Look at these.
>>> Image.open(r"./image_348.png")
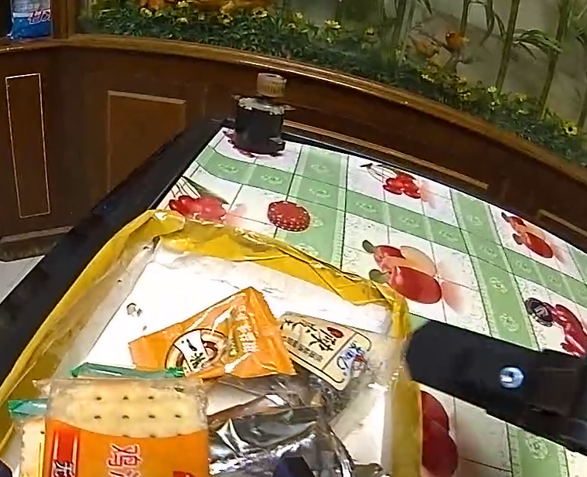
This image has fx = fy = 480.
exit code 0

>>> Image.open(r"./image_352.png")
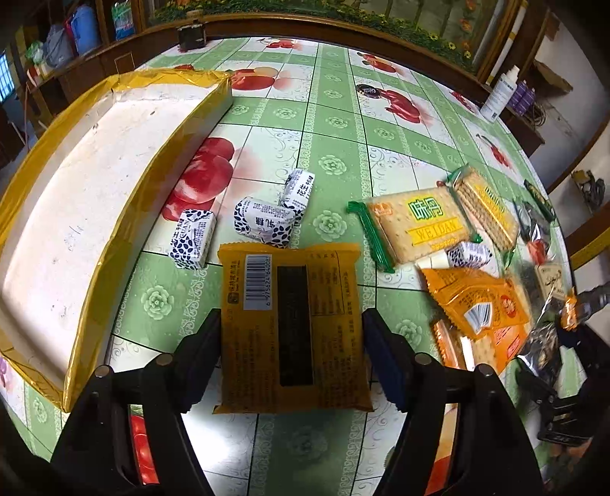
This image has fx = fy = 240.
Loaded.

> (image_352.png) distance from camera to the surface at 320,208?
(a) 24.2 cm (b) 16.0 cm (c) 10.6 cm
b
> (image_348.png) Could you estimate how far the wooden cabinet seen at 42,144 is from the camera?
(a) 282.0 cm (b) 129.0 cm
b
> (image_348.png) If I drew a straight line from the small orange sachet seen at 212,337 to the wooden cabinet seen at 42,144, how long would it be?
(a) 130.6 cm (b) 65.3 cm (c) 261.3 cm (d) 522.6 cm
a
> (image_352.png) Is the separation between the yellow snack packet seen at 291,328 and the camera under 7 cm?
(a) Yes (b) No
b
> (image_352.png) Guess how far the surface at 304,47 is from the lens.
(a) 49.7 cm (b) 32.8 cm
b
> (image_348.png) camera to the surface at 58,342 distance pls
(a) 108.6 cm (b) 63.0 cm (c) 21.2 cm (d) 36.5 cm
c
